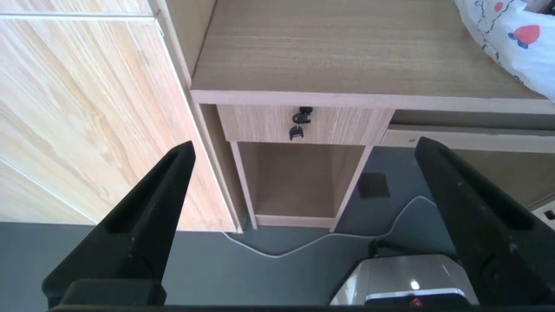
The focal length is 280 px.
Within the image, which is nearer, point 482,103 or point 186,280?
point 482,103

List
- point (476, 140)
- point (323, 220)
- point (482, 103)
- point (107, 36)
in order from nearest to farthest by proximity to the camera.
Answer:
point (107, 36), point (482, 103), point (476, 140), point (323, 220)

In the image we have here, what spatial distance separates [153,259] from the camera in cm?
9.2

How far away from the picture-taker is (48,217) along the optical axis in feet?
3.02

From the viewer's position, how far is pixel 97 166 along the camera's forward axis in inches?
23.48

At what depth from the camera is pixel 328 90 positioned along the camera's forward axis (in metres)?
0.40

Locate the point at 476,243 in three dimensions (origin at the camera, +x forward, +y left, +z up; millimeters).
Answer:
(91, -66, -27)

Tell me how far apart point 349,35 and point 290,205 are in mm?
541

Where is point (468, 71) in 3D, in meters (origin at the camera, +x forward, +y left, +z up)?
(0.416, -0.290, 0.134)

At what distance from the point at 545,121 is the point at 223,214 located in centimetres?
70.8

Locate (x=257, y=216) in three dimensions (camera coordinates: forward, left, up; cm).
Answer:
(86.8, 4.9, -16.7)

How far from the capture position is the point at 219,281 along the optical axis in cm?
87.6

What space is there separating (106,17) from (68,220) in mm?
858

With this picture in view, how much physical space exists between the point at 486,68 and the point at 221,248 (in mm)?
823

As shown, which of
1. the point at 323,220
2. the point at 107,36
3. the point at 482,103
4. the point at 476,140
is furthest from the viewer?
the point at 323,220

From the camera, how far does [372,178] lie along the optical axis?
1063 millimetres

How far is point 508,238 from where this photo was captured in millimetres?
77

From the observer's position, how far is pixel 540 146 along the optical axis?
0.51 m

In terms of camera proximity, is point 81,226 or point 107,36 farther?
point 81,226

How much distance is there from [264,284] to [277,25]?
0.73m

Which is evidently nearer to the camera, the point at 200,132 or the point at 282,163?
the point at 200,132

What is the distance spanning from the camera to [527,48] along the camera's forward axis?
0.34 metres

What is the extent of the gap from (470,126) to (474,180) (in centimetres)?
48.4
